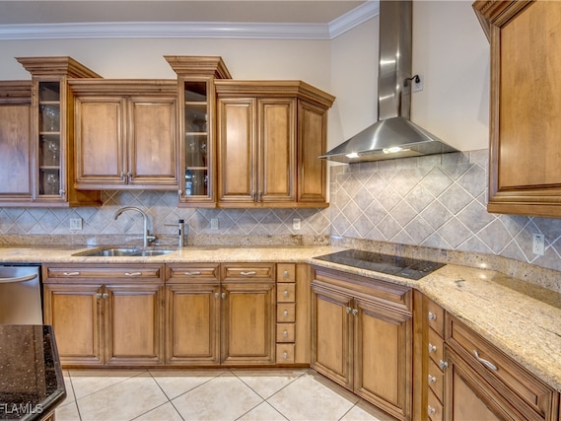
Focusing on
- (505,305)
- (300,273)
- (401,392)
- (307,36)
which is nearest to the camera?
(505,305)

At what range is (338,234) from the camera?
2564 mm

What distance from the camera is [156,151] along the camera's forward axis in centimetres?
239

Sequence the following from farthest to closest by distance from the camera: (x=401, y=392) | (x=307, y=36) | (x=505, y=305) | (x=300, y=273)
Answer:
(x=307, y=36), (x=300, y=273), (x=401, y=392), (x=505, y=305)

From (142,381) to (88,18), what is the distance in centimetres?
332

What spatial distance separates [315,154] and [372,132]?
73 cm

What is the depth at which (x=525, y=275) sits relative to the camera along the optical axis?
1.45 metres

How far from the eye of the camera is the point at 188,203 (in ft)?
7.70

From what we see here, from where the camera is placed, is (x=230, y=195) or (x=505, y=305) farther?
(x=230, y=195)

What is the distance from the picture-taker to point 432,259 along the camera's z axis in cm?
194

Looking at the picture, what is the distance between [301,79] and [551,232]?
91.6 inches

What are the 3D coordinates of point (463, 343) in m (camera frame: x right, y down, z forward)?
(0.80, 0.58, 1.10)

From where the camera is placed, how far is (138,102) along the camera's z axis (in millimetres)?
2370

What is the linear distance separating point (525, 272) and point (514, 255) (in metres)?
0.11

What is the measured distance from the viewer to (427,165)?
196 cm

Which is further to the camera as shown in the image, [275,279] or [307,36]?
[307,36]

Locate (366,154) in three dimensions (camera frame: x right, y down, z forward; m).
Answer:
(0.65, -0.42, 1.93)

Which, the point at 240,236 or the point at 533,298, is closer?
the point at 533,298

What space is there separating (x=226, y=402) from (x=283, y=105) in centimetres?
233

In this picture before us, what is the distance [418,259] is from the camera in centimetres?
198

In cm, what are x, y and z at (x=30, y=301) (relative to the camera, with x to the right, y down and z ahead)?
(-192, 70, 210)

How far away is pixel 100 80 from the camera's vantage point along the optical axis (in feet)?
7.68

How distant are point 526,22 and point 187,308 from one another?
259 centimetres
